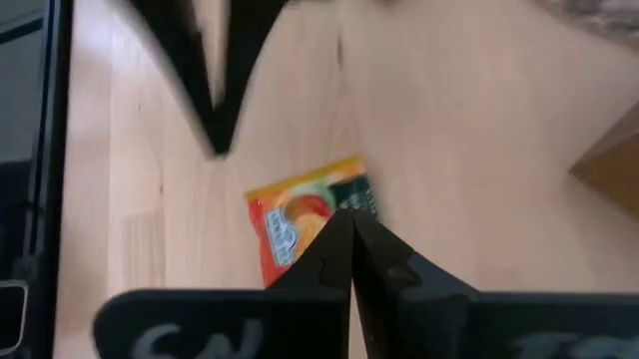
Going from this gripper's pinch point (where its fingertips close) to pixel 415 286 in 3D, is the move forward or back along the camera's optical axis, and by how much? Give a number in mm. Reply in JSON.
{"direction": "back", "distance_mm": 49}

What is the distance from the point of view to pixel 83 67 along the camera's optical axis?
0.268m

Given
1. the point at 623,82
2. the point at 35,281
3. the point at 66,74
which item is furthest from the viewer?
the point at 66,74

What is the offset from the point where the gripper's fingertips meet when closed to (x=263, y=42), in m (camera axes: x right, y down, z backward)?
(-0.029, -0.066, -0.003)

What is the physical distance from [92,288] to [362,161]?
202 millimetres

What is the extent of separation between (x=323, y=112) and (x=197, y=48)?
105 mm

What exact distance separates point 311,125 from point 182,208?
10.2cm

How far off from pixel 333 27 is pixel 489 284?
179 millimetres

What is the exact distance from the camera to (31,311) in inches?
8.41

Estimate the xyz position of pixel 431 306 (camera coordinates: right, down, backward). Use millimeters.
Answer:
(15, 17, -43)

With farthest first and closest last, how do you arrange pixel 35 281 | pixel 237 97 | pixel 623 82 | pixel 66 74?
1. pixel 66 74
2. pixel 35 281
3. pixel 623 82
4. pixel 237 97

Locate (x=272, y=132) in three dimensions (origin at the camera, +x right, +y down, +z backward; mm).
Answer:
(-29, -30, -210)

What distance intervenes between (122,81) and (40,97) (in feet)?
0.260

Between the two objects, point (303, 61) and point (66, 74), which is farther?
point (66, 74)

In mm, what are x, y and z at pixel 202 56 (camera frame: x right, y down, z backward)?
(-40, -42, -111)

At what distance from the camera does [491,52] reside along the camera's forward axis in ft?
0.604

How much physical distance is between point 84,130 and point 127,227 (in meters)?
0.094

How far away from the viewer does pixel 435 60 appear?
0.629 ft

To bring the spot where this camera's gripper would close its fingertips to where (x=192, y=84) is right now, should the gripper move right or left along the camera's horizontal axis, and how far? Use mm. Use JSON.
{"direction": "left", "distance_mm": 55}

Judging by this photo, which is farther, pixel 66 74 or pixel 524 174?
pixel 66 74

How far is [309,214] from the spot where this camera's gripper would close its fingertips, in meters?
0.084

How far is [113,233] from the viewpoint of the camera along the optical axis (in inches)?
8.85

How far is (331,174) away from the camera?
0.193m

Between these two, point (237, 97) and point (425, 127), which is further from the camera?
point (425, 127)

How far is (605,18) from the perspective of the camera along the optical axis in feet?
0.551

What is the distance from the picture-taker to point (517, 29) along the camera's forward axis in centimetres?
18.3

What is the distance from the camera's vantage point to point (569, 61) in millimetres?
172
